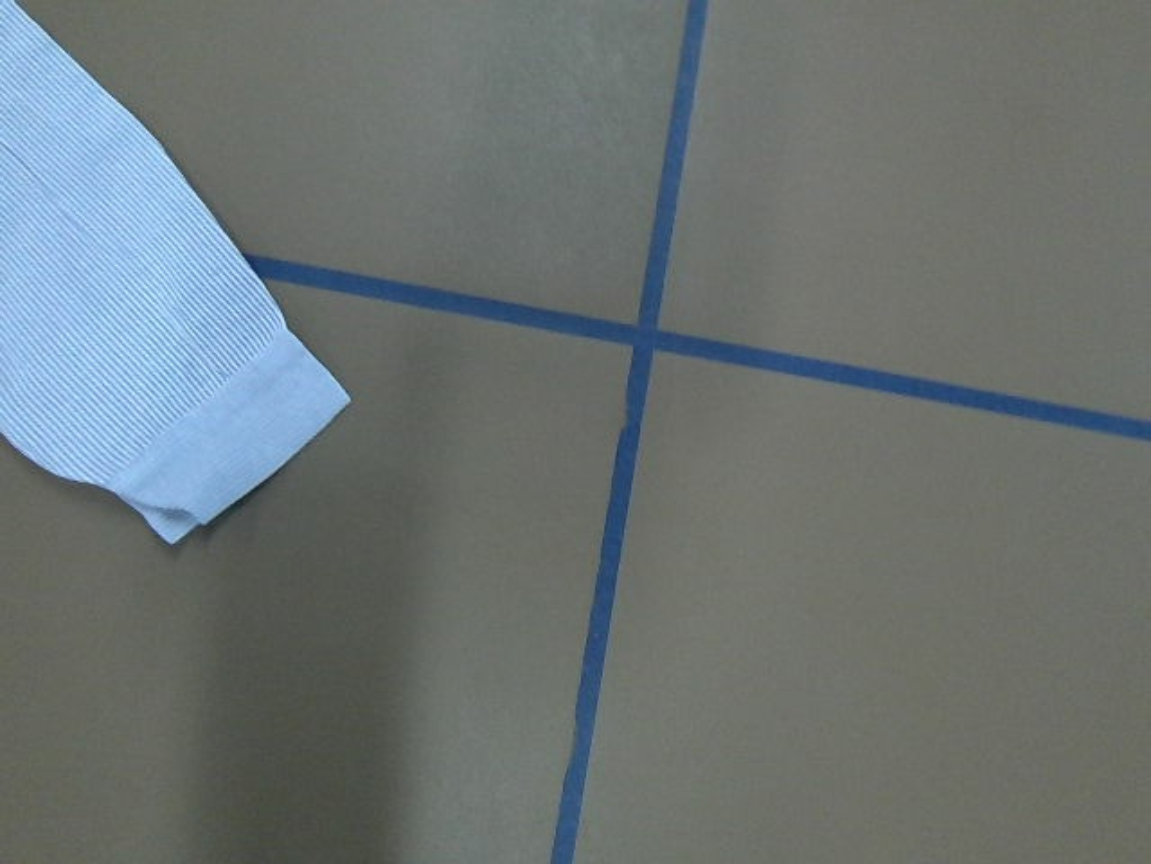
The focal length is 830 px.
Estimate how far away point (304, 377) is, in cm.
38.5
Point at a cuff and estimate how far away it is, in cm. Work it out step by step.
Location: (274, 405)
Opposite edges: (144, 517), (321, 364)
Size in pixels = √((321 - 144)² + (517 - 364)²) = 234 px
Physical size ≈ 10.1 cm
Depth = focal length × physical size / size in pixels = 830 × 10.1 / 234 = 35.8 cm
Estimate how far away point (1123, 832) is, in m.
0.399
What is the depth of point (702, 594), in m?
0.392
